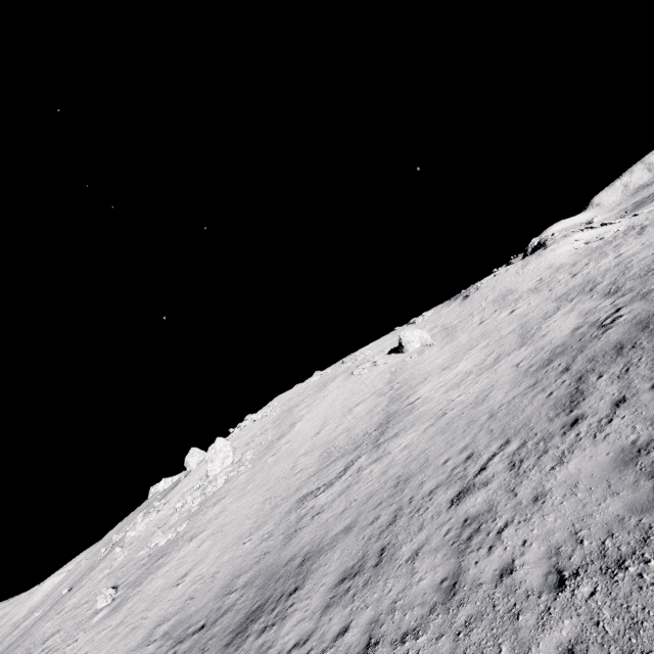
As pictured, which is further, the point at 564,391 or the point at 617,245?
the point at 617,245

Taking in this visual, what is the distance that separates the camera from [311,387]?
4316cm

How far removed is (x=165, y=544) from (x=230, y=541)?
1036cm

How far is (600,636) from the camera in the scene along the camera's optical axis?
14.6 feet

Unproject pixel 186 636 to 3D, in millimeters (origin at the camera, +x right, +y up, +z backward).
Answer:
(-5307, -11676, -12352)

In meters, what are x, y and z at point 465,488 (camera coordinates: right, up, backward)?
(4.14, -4.84, -9.77)

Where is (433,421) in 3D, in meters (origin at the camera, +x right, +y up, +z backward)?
(5.47, -4.84, -16.75)

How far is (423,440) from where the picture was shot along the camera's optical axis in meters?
15.3

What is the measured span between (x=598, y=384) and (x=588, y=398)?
759 millimetres

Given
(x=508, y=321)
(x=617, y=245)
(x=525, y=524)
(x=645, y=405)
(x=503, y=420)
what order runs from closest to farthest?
(x=525, y=524), (x=645, y=405), (x=503, y=420), (x=508, y=321), (x=617, y=245)

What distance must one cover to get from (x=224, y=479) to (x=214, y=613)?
18075 millimetres

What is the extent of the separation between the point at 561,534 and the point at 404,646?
12.1 feet

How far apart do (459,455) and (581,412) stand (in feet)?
13.7

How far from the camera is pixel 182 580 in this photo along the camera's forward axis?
17578 mm

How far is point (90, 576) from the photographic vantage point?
103 feet

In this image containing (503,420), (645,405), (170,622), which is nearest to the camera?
(645,405)

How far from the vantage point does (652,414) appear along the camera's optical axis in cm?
769

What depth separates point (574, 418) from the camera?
9.53m

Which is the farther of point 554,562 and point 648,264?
point 648,264

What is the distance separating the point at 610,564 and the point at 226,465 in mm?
33623

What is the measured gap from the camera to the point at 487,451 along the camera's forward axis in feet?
35.9

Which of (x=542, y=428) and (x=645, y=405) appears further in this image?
(x=542, y=428)

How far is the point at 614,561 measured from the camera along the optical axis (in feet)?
17.1
